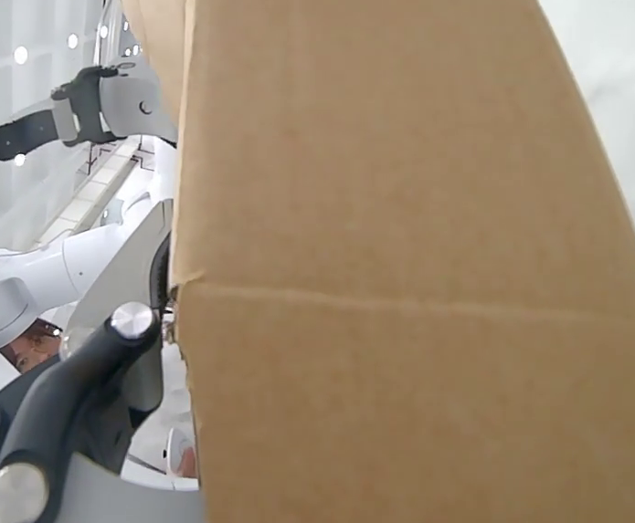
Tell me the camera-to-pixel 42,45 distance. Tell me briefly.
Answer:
It's about 502.2 centimeters away.
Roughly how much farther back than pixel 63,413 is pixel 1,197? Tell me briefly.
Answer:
By about 493.4 centimeters.
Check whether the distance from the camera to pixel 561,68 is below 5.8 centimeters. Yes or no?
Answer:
No.
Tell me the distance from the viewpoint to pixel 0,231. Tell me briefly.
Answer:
It's about 500.5 centimeters away.
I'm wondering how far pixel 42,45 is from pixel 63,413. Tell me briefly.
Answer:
Just about 691.0 centimeters.
